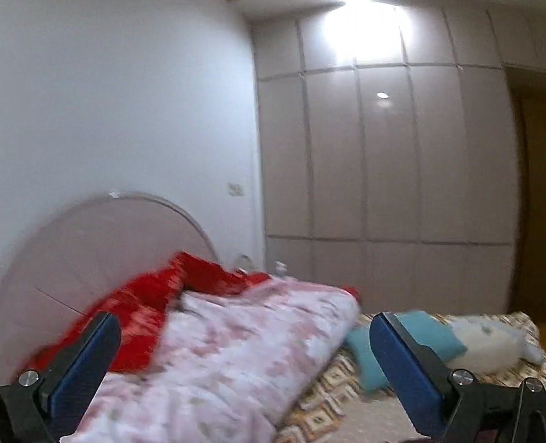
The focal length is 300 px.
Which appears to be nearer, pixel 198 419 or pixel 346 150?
pixel 198 419

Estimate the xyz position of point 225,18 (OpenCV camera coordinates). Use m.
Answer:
(-0.335, -1.607, 1.910)

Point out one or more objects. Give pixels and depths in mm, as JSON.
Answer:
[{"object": "bed", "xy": [324, 425], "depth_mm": 756}]

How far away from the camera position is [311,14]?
2.054 metres

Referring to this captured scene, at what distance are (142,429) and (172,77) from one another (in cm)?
162.9

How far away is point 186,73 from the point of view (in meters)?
1.567

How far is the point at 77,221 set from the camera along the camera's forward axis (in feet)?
3.100

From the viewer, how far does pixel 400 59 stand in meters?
1.862

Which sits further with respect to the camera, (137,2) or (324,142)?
(324,142)

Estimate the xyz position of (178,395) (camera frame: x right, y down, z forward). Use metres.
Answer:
(-0.226, 0.431, 0.614)

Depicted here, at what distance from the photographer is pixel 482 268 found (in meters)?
1.850

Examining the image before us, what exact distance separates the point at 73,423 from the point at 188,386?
72.1 cm

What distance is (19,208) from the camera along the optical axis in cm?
73.8

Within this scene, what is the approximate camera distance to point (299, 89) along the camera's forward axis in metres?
2.212

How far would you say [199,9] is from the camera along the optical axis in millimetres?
1617

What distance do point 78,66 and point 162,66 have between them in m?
0.544

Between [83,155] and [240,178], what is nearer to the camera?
[83,155]

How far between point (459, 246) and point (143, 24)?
251.2 cm
